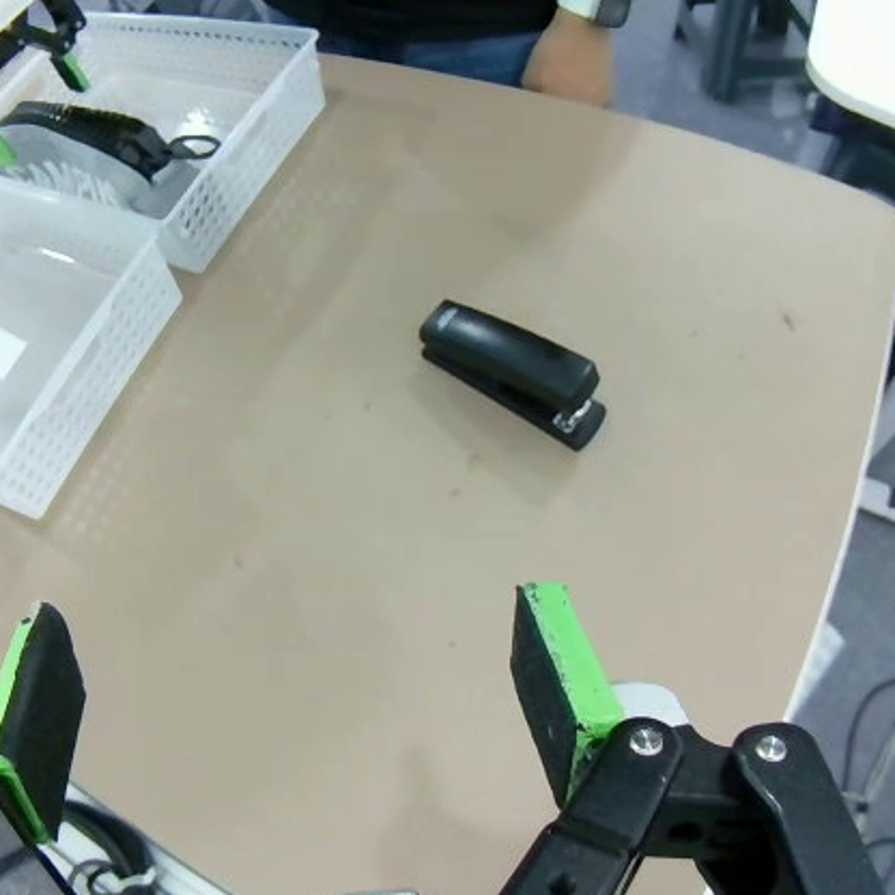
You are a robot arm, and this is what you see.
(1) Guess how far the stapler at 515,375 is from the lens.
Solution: 43 cm.
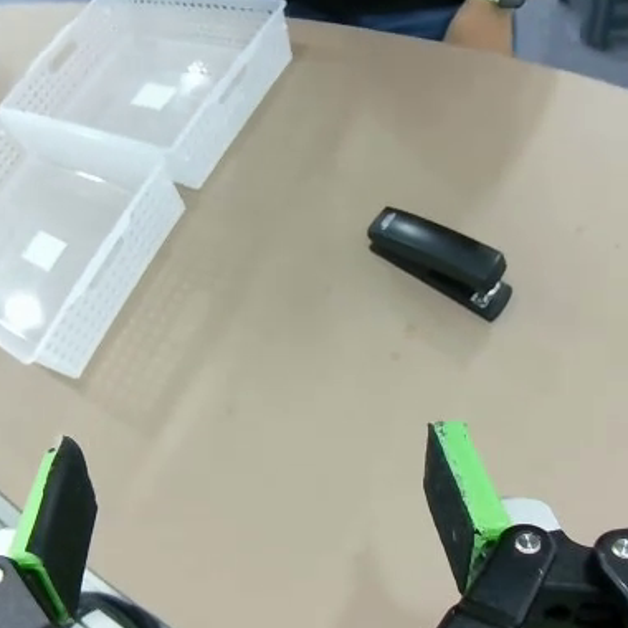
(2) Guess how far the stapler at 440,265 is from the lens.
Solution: 43 cm.
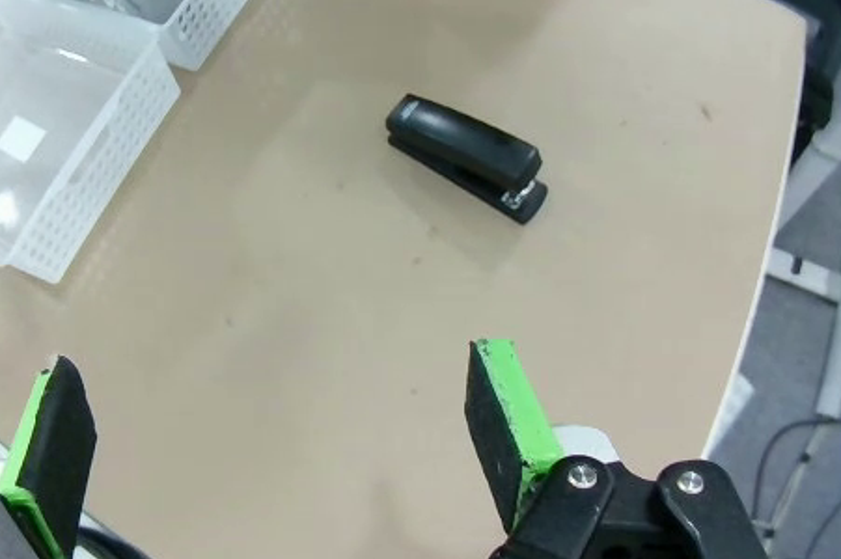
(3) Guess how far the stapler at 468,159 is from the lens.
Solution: 43 cm.
